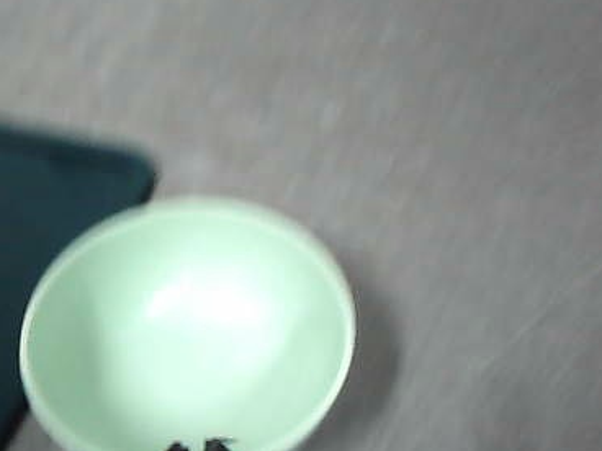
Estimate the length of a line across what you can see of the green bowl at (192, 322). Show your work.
Actual size ≈ 13.8 cm
Opposite edges: (22, 339), (354, 339)
Apparent size = 354 - 22 = 332 px
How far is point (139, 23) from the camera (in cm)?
52.3
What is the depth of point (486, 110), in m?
0.436
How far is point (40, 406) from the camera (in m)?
0.289
